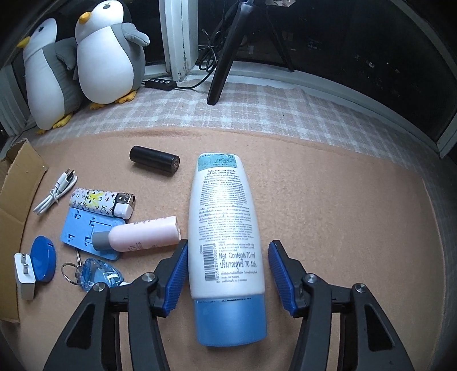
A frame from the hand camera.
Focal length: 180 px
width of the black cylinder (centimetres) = 1.6
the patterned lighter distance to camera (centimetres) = 12.6
